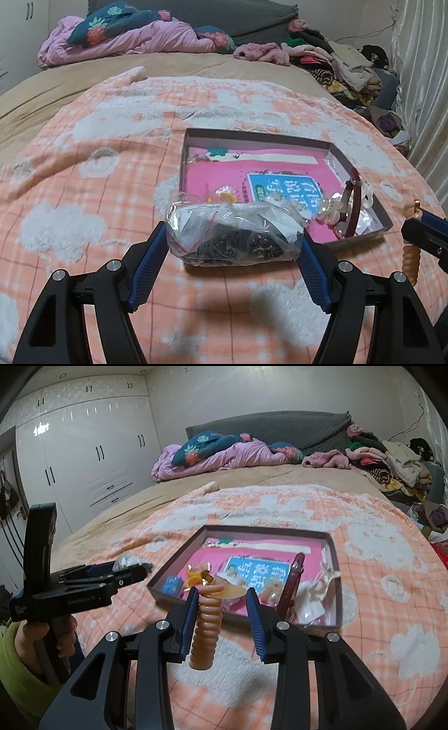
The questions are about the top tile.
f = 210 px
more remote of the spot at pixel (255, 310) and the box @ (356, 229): the box @ (356, 229)
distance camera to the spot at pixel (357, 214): 9.2 inches
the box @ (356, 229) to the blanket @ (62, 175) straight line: 18.4 inches
